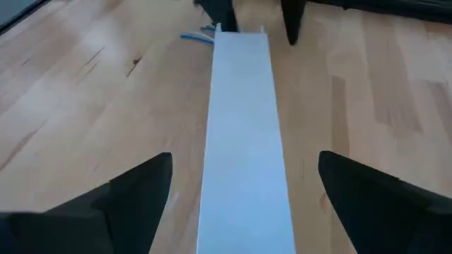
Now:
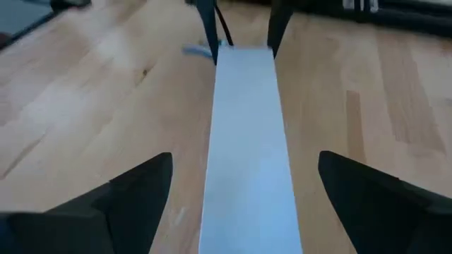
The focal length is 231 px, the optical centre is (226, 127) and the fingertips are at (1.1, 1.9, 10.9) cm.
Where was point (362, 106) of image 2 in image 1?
[347, 91]
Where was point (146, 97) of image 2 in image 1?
[138, 87]
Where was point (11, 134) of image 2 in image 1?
[8, 126]
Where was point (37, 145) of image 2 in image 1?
[32, 137]
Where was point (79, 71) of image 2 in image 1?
[69, 62]
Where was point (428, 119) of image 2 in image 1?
[409, 102]
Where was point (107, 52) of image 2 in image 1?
[97, 41]
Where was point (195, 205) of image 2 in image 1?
[190, 190]
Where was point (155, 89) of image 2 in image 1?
[146, 78]
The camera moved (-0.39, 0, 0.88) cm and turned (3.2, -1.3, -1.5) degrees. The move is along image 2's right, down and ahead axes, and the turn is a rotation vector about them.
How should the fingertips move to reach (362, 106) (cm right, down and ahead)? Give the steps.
In image 1: (347, 91)
Lens distortion: small
Without the rotation = (347, 91) rotated by (-3.2, 1.3, 1.5) degrees = (354, 107)
Shift in x = 354 - 362 = -8 px, too small to triangulate
Estimated depth ≈ 24.3 cm
Right of the camera ≈ 14.5 cm
Down from the camera ≈ -2.2 cm
From the fingertips = (right, down, depth) - fingertips = (14.5, -2.2, 24.3) - (1.1, 1.9, 10.9) = (13.4, -4.1, 13.4) cm
Between the fingers? no
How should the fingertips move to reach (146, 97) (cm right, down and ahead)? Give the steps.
In image 1: (138, 87)
Lens distortion: small
Without the rotation = (138, 87) rotated by (-3.2, 1.3, 1.5) degrees = (146, 98)
Shift in y = 98 - 97 = 1 px, too small to triangulate
Estimated depth ≈ 23.9 cm
Right of the camera = (x - centre x) · depth / focal length = (146 - 226) · 23.9 / 231 = -8.3 cm
Down from the camera = (y - centre y) · depth / focal length = (97 - 127) · 23.9 / 231 = -3.1 cm
From the fingertips = (right, down, depth) - fingertips = (-8.3, -3.1, 23.9) - (1.1, 1.9, 10.9) = (-9.4, -5.0, 13.0) cm
Between the fingers? no
